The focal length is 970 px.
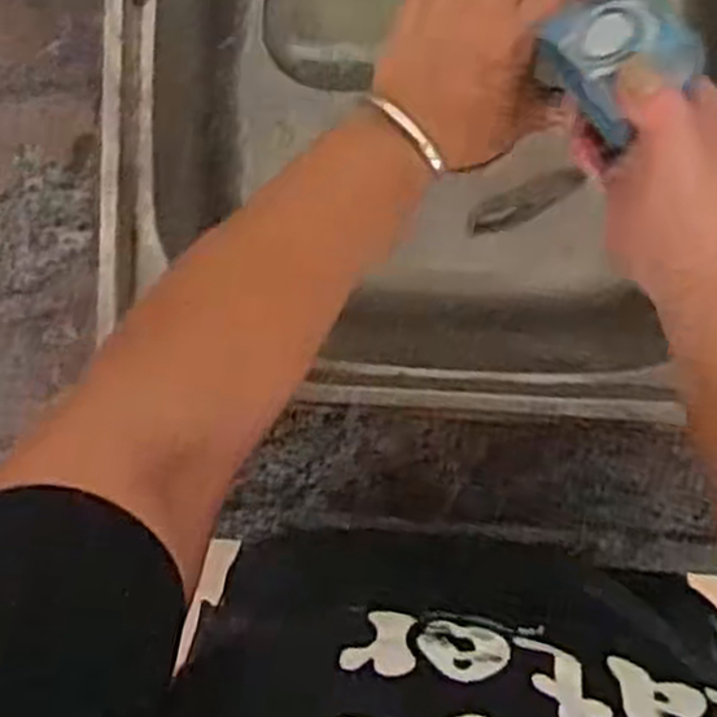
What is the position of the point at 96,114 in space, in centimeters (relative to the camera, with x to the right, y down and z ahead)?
(-15.1, -14.1, 54.4)

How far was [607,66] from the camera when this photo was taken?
0.382 metres

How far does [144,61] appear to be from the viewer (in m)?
0.550

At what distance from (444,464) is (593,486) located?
87 mm

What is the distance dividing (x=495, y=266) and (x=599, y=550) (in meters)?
0.277

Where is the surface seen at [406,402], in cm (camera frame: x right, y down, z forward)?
(2.8, 2.4, 57.2)

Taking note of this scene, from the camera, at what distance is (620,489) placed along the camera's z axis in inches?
22.53

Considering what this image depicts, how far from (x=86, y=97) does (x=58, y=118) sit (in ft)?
0.068

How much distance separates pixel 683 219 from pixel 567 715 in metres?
0.213

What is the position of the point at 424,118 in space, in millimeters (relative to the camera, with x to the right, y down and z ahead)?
(33, -120, 472)

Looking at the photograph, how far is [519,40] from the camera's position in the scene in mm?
443

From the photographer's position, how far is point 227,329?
403 mm

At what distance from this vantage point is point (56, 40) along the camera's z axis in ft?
1.744

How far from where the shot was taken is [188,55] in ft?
2.019

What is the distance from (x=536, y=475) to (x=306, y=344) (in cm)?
20.0

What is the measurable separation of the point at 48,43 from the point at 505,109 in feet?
0.862

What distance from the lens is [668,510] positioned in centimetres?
56.8

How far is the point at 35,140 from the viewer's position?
1.805 ft
